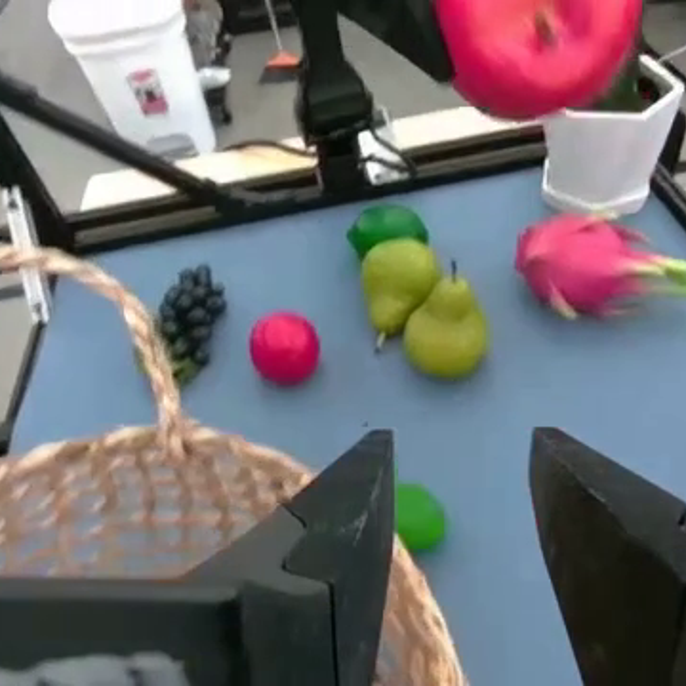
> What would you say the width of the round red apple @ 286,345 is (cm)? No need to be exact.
About 6 centimeters.
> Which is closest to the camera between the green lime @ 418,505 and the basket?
The basket.
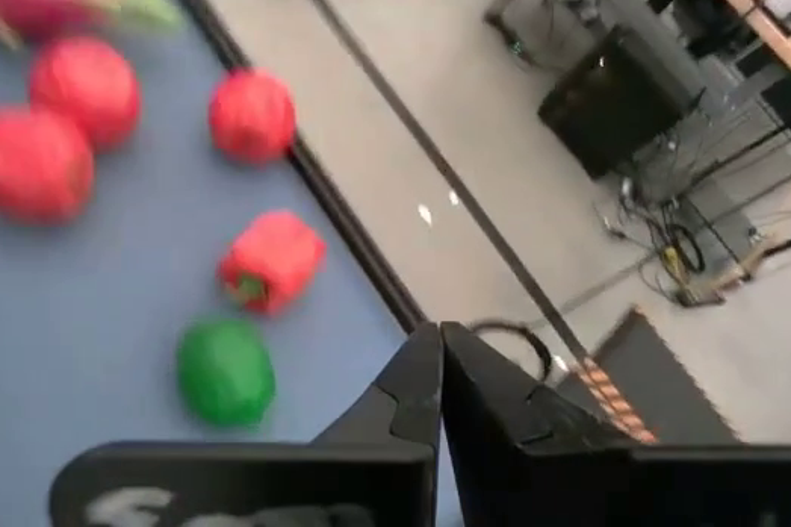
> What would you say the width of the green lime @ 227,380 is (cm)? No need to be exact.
About 6 centimeters.
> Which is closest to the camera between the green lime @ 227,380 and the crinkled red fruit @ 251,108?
The green lime.
